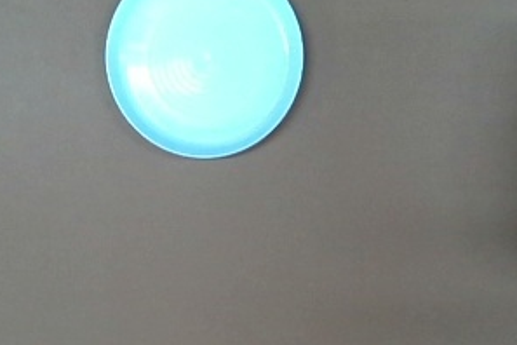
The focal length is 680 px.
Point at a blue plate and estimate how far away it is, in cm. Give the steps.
Location: (206, 47)
Edge pixels: (107, 56), (302, 56)
Size in pixels = 302 - 107 = 195 px
True size: about 18.3 cm
Depth = focal length * true size / size in pixels = 680 * 18.3 / 195 = 63.8 cm
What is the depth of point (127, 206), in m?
0.674
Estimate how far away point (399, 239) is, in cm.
66.9
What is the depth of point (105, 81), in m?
0.655
